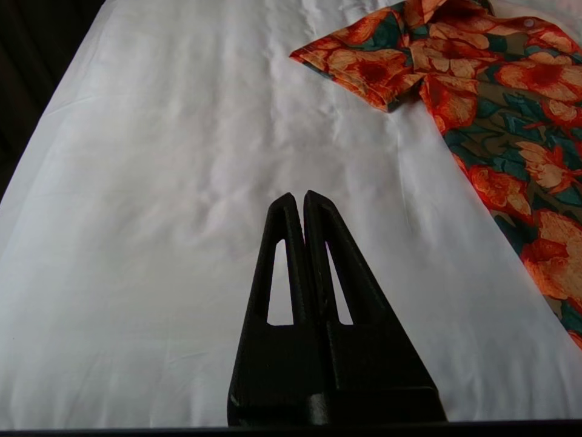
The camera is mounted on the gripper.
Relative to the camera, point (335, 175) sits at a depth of 397 millimeters.
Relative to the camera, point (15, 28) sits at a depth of 1113 millimeters.
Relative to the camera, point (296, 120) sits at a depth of 451 millimeters.
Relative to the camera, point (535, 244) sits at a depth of 346 millimeters.
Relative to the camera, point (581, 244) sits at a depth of 350 millimeters.
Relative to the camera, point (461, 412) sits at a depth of 286 millimeters.
